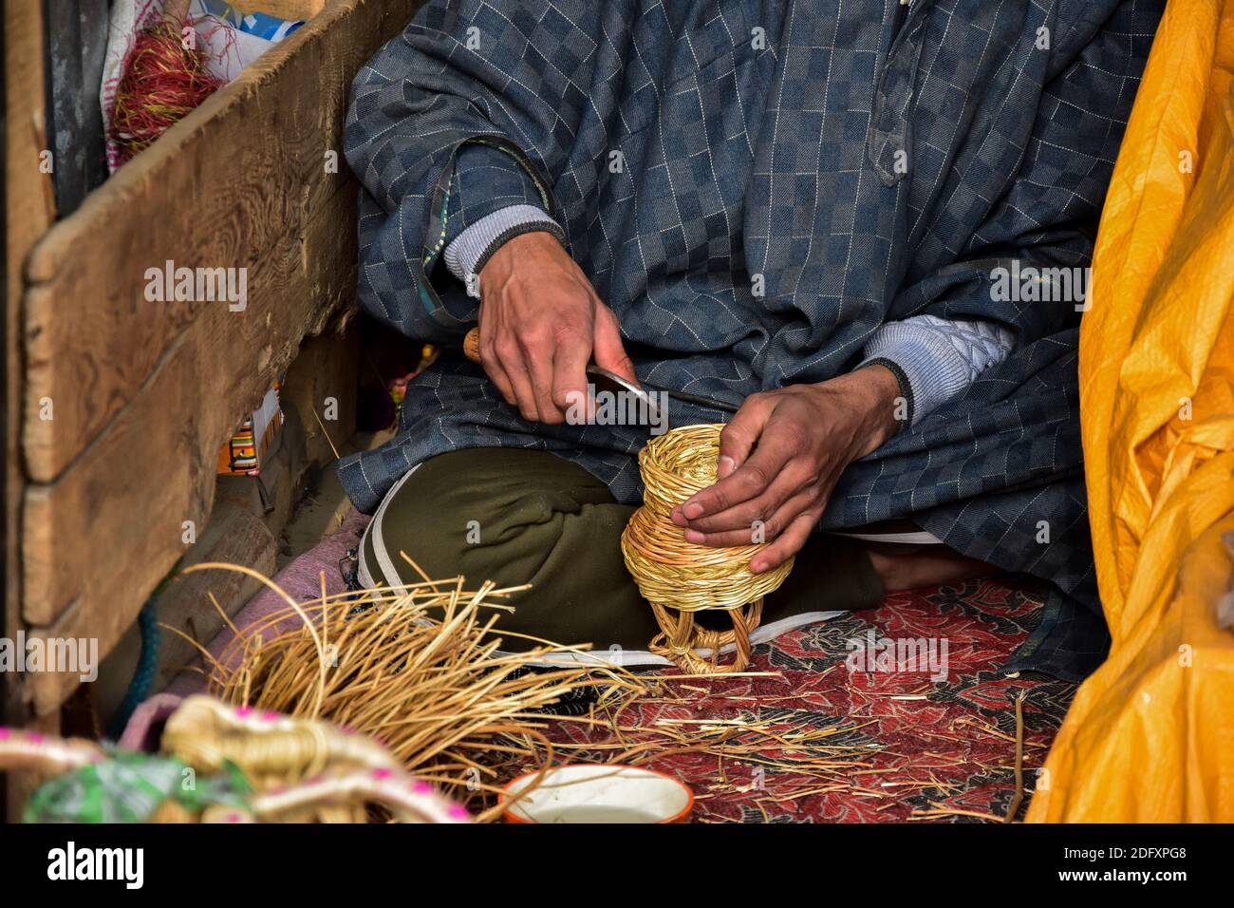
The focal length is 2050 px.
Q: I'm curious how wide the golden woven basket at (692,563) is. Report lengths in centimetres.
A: 11.1
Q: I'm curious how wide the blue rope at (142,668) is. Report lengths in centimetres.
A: 1.3
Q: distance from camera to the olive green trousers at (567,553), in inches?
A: 58.1
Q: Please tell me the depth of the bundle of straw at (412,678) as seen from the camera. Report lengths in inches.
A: 51.3
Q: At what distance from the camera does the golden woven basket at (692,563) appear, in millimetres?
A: 1386
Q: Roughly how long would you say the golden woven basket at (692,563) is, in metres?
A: 0.167
